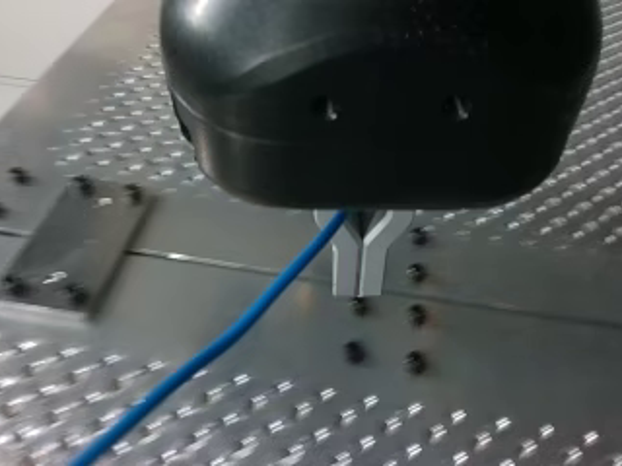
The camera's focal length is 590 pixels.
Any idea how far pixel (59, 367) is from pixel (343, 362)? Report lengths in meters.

0.129 meters

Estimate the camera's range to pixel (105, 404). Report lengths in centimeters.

25.4 centimeters

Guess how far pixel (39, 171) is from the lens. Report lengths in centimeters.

36.7 centimeters

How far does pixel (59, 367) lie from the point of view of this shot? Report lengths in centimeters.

26.5 centimeters

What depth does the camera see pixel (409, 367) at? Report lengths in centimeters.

28.0 centimeters

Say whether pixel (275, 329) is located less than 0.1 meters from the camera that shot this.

No

